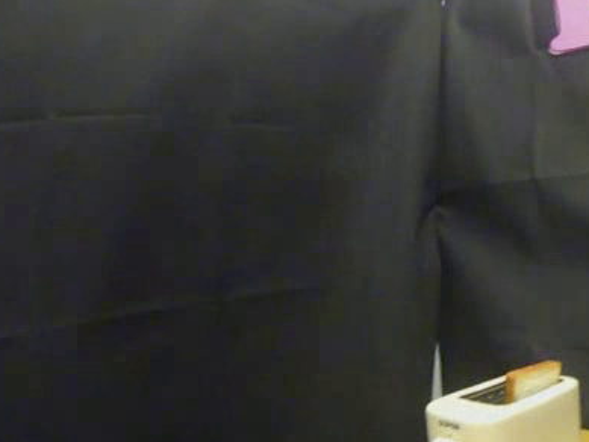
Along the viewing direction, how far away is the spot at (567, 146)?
33.4 inches
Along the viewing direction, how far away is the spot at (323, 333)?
34.9 inches
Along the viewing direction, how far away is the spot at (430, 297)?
38.9 inches
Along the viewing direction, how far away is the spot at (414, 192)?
40.3 inches
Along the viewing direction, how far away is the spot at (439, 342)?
38.8 inches
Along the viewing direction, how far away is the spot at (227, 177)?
34.7 inches
